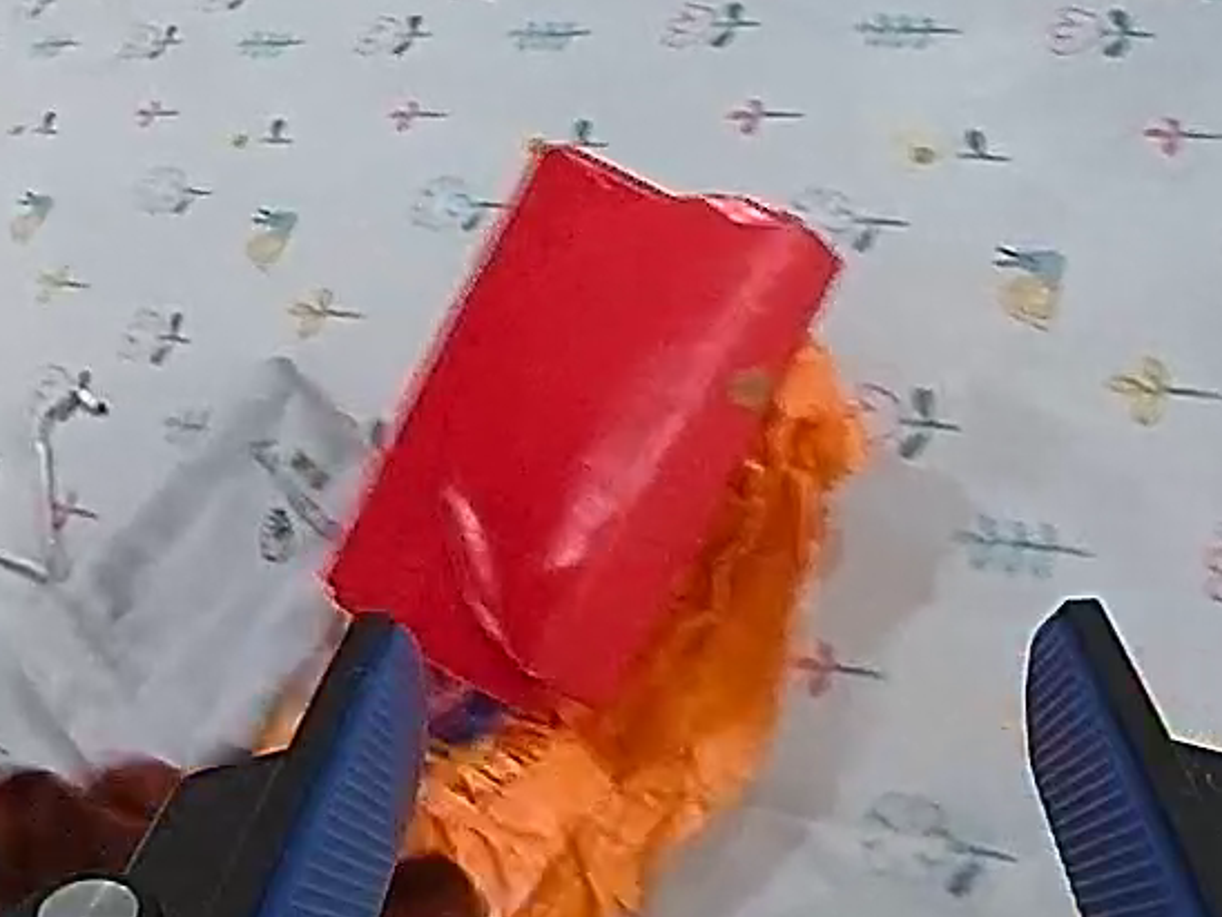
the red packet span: 0.089 m
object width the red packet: 0.053 m
